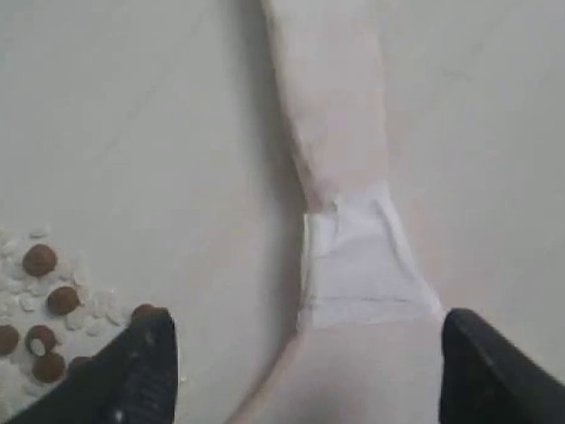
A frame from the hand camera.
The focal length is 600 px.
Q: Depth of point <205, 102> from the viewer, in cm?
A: 16.1 cm.
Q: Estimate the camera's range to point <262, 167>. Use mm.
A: About 163 mm.
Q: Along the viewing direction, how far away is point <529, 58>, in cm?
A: I'd say 15.4 cm.
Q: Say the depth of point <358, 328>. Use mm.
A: 159 mm or so.
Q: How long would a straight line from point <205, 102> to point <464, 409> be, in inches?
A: They're about 3.9 in apart.
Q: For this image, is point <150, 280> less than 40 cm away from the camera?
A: yes
